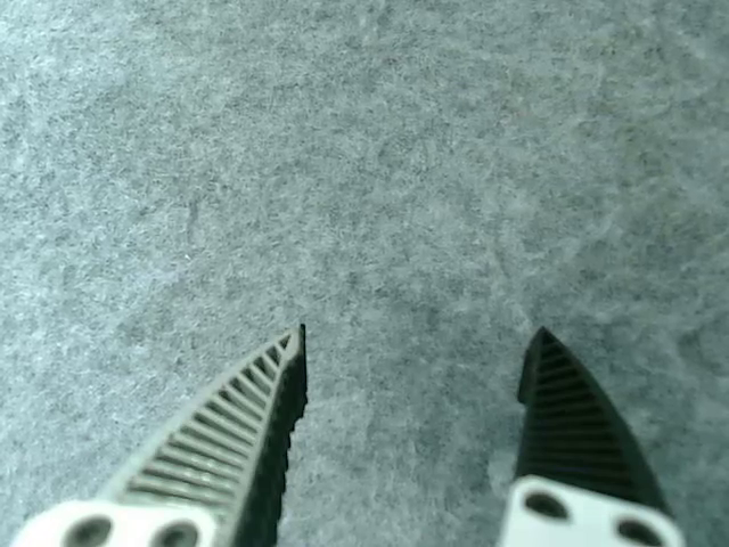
What distance separates the spot at (268, 394) from the camera? 9.9 cm
how far apart the spot at (268, 394) and the spot at (601, 335) 11.6 cm
what's the real distance the spot at (121, 16) to the spot at (295, 138) 10.1 cm
